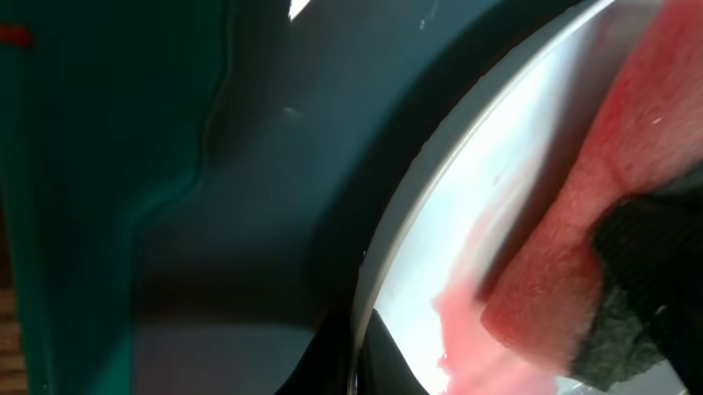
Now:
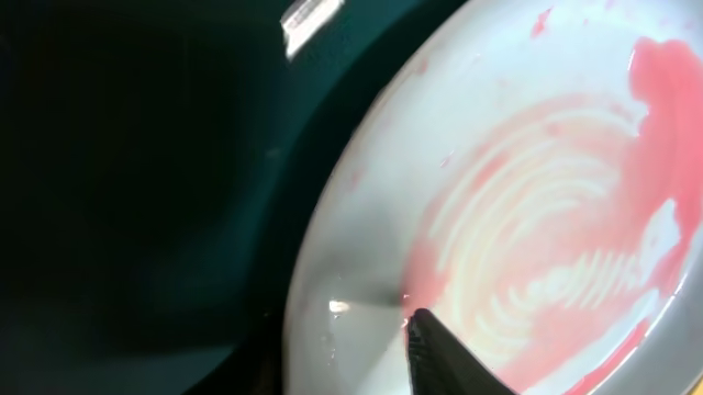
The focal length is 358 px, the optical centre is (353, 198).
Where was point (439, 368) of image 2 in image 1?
on the gripper
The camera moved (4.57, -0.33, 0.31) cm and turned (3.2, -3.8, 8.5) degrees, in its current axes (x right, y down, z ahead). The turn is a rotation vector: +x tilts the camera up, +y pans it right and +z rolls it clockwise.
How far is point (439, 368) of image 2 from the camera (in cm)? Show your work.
In image 1: it moves with the camera, so can't triangulate
Depth by eye ≈ 6.6 cm
